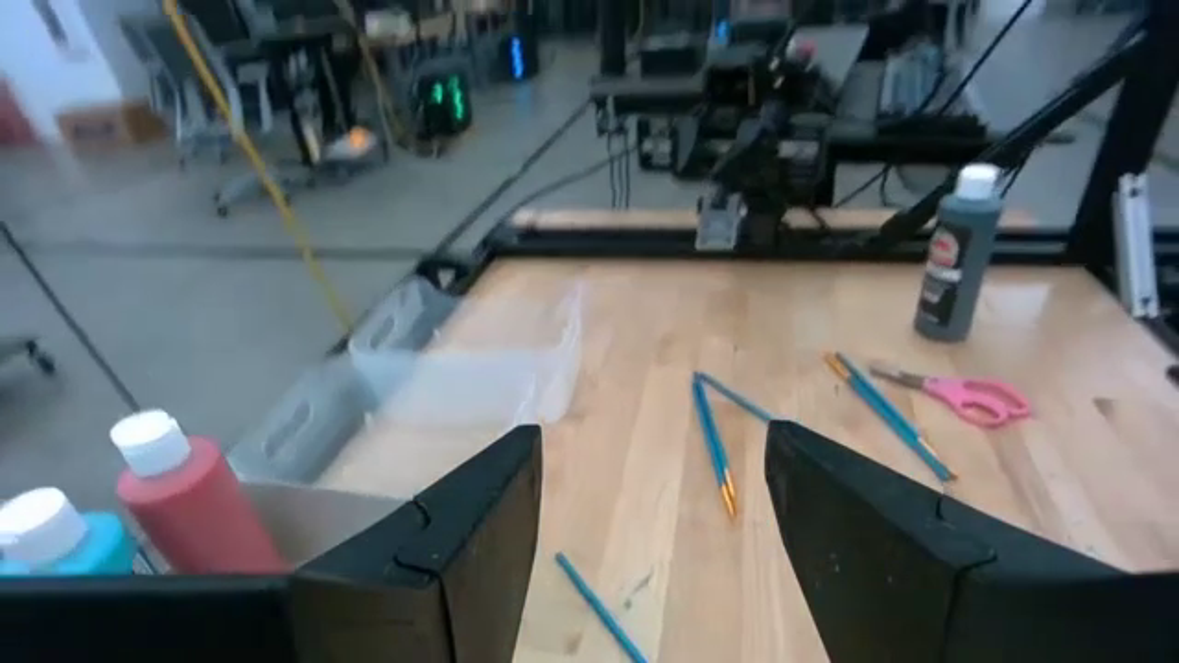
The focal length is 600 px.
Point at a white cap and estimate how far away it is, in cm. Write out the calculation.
Location: (150, 439)
Edges: (134, 414), (169, 470)
Apparent size = √((169 - 134)² + (470 - 414)²) = 66 px
Physical size ≈ 3.5 cm
Depth = focal length · physical size / apparent size = 600 · 3.5 / 66 = 31.8 cm
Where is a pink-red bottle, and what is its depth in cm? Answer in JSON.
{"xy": [181, 494], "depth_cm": 30.9}
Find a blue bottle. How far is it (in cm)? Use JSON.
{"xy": [59, 542], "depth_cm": 26.6}
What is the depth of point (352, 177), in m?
4.333
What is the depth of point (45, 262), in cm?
346.8
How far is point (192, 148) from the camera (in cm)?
528.6
